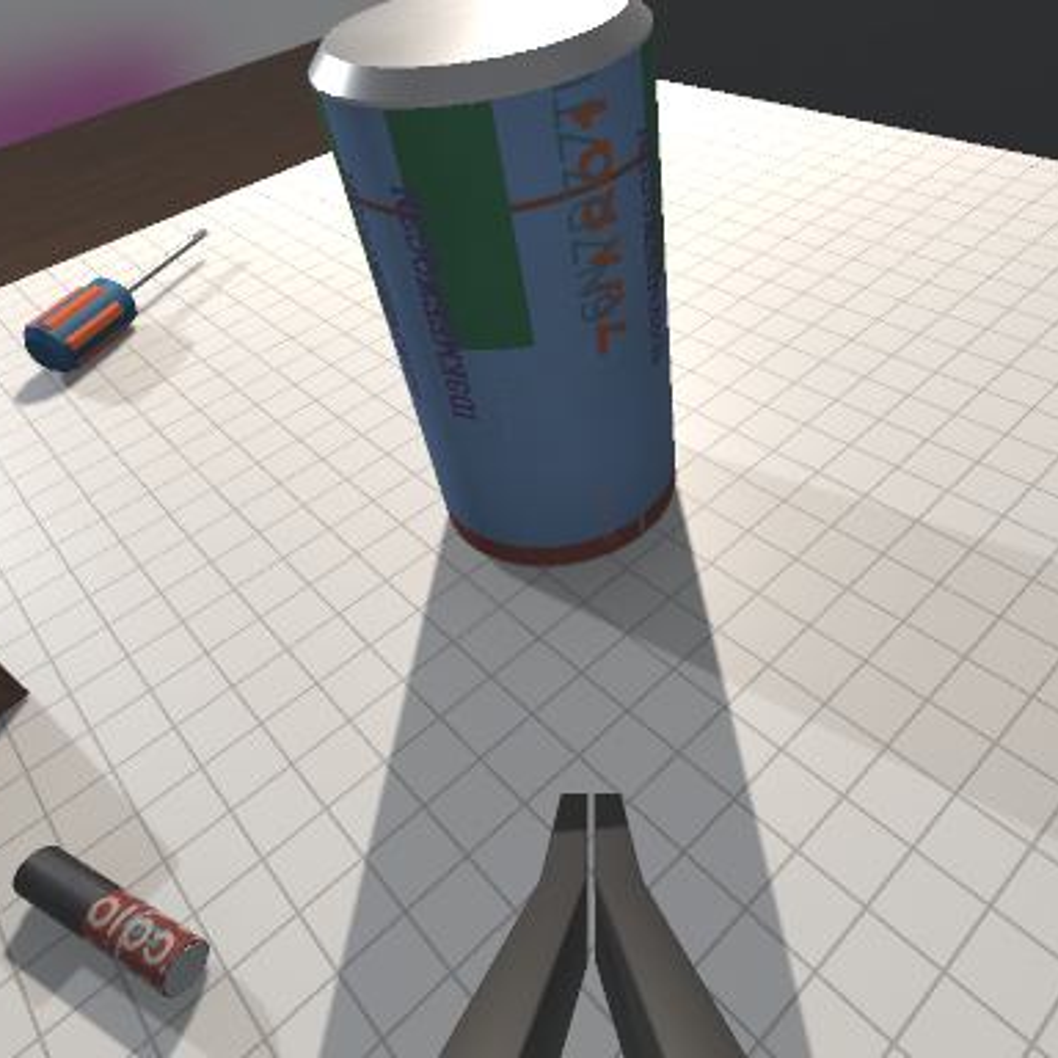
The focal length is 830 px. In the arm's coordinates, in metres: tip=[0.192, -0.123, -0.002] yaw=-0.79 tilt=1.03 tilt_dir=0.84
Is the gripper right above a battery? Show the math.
Battery: pixel (111, 921)
Spot straight below the gripper: (615, 931)
Error right in the image ~ -0.094 m
Error up in the image ~ 0.002 m
Image right, in the arm's axes = (cos(yaw), sin(yaw)) = (cos(-0.79), sin(-0.79)) = (0.704, -0.710)
Image up, in the arm's axes = (-sin(yaw), cos(yaw)) = (0.710, 0.704)
Move = error right * image right + error up * image up = -0.094 * (0.704, -0.710) + 0.002 * (0.710, 0.704) = (-0.065, 0.068) m
New position = tip + move = (0.192, -0.123) + (-0.065, 0.068) = (0.127, -0.055) m
Distance to move = sqrt((-0.065)**2 + 0.068**2) = 0.094 m
Lined up (within 0.02 m)? 0.094 >= 0.02, so no
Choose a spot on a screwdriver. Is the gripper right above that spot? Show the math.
Screwdriver: pixel (89, 318)
Spot straight below the gripper: (615, 931)
Error right in the image ~ -0.196 m
Error up in the image ~ 0.228 m
Image right, in the arm's axes = (cos(yaw), sin(yaw)) = (cos(-0.79), sin(-0.79)) = (0.704, -0.710)
Image up, in the arm's axes = (-sin(yaw), cos(yaw)) = (0.710, 0.704)
Move = error right * image right + error up * image up = -0.196 * (0.704, -0.710) + 0.228 * (0.710, 0.704) = (0.024, 0.300) m
New position = tip + move = (0.192, -0.123) + (0.024, 0.300) = (0.216, 0.177) m
Distance to move = sqrt(0.024**2 + 0.300**2) = 0.301 m
Lined up (within 0.02 m)? 0.301 >= 0.02, so no
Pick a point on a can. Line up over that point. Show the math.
Can: pixel (516, 257)
Spot straight below the gripper: (615, 931)
Error right in the image ~ -0.008 m
Error up in the image ~ 0.090 m
Image right, in the arm's axes = (cos(yaw), sin(yaw)) = (cos(-0.79), sin(-0.79)) = (0.704, -0.710)
Image up, in the arm's axes = (-sin(yaw), cos(yaw)) = (0.710, 0.704)
Move = error right * image right + error up * image up = -0.008 * (0.704, -0.710) + 0.090 * (0.710, 0.704) = (0.058, 0.069) m
New position = tip + move = (0.192, -0.123) + (0.058, 0.069) = (0.250, -0.054) m
Distance to move = sqrt(0.058**2 + 0.069**2) = 0.090 m
Lined up to begin with (within 0.02 m)? 0.090 >= 0.02, so no
